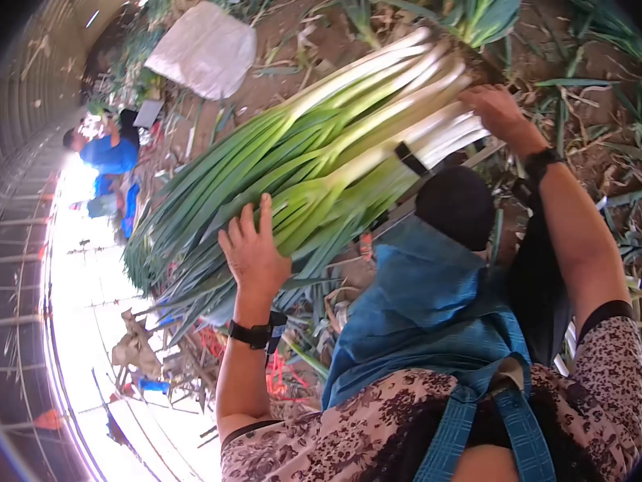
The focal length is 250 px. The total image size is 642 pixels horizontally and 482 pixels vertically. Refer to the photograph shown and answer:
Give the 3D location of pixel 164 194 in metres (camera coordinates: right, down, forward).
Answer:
(-0.399, -0.121, 0.530)

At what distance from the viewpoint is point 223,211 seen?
0.426 meters

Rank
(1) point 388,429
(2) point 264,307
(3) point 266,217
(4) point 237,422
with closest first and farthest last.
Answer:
(1) point 388,429 < (4) point 237,422 < (2) point 264,307 < (3) point 266,217

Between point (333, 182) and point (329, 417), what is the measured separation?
1.067 feet

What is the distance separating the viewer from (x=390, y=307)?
320mm

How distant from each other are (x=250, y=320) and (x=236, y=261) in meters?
0.094

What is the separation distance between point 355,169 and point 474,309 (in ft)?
0.923

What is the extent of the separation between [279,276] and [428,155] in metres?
0.363

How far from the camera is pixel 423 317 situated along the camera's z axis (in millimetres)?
300

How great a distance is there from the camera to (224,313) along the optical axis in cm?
45.6

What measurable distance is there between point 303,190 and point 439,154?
1.009ft

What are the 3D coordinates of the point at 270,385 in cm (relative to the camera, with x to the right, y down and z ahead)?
(-27.7, 77.5, 114.8)

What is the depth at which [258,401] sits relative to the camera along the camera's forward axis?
0.978 feet

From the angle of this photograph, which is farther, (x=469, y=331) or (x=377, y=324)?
(x=377, y=324)

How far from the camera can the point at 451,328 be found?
0.937 ft

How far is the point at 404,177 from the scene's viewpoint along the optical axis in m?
0.462

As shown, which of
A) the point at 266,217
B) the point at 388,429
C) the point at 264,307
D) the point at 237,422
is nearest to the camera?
the point at 388,429

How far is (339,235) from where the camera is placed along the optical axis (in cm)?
52.1

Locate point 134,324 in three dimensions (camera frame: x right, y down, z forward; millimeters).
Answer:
(-1241, 536, 1218)

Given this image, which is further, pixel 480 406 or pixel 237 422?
pixel 237 422

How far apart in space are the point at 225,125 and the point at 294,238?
1181mm

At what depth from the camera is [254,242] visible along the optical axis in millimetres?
373

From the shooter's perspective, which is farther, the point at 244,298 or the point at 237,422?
the point at 244,298
